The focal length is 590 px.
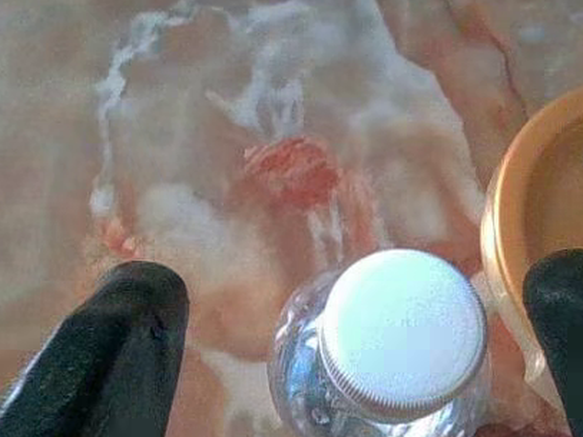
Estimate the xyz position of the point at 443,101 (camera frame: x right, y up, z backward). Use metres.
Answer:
(0.074, 0.057, -0.285)

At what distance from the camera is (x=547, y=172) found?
8.13 inches

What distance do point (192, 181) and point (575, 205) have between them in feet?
0.53

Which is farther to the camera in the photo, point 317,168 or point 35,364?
point 317,168

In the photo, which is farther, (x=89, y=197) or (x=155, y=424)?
(x=89, y=197)

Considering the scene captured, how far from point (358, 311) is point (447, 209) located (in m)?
0.17

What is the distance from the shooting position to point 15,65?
0.975 feet

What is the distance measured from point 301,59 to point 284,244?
0.323 feet

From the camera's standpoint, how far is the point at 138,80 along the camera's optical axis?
0.957 feet

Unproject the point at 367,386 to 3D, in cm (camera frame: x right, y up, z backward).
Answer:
(1.3, -2.9, -9.9)

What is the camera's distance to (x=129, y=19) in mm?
307

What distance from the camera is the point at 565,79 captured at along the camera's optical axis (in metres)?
0.29

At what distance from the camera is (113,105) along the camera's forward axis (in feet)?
0.94

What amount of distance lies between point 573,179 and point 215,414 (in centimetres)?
16.2

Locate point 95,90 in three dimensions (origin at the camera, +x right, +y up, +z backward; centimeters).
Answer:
(-9.5, 6.1, -29.0)

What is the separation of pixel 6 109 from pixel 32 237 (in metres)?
0.07

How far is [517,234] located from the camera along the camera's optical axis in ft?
0.63

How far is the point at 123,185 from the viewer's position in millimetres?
269

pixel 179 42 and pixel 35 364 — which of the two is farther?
pixel 179 42

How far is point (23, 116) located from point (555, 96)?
256 millimetres

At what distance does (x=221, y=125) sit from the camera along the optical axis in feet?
0.92
